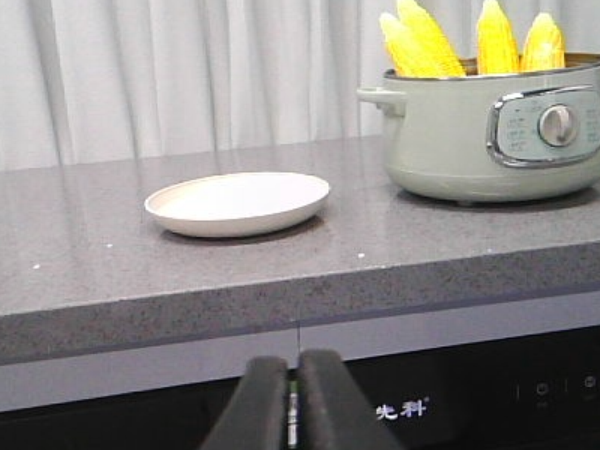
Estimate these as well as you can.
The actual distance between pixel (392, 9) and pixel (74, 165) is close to 562 millimetres.
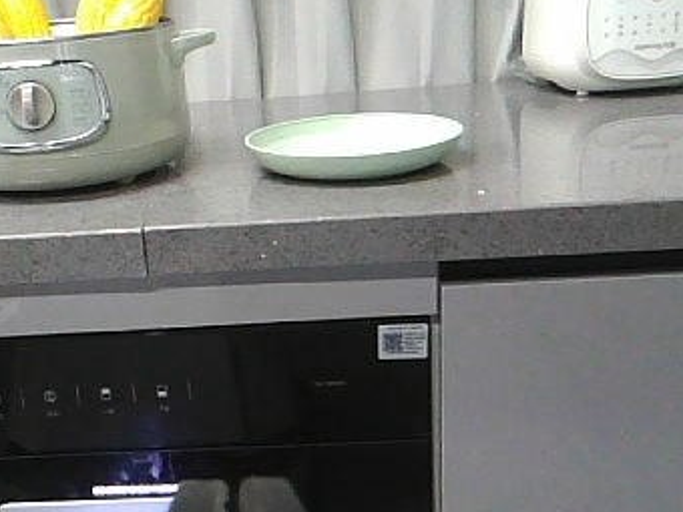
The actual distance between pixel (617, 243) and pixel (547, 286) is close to 59 millimetres.
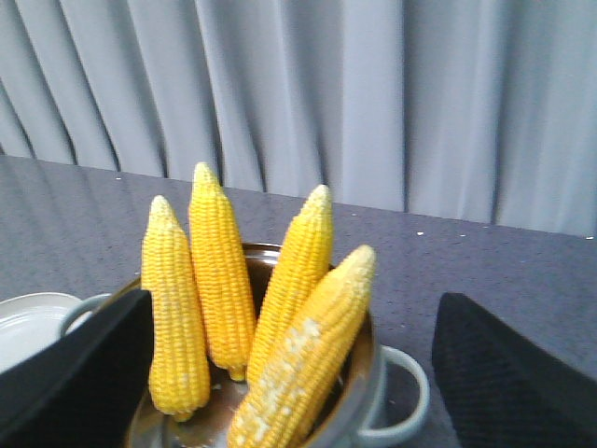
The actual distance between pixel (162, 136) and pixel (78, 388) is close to 851 millimetres.
